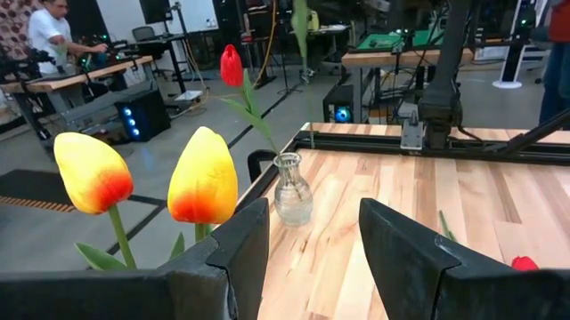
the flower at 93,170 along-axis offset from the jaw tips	3.7cm
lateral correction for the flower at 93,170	Left
